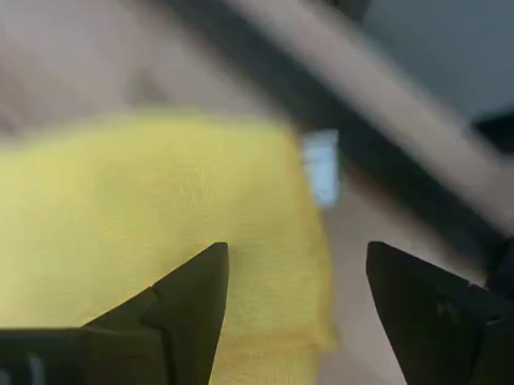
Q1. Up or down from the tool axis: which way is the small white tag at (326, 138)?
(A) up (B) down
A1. (A) up

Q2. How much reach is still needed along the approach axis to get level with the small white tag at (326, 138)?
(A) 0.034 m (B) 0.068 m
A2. (B) 0.068 m

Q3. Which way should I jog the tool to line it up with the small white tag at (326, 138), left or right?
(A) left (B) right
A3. (B) right

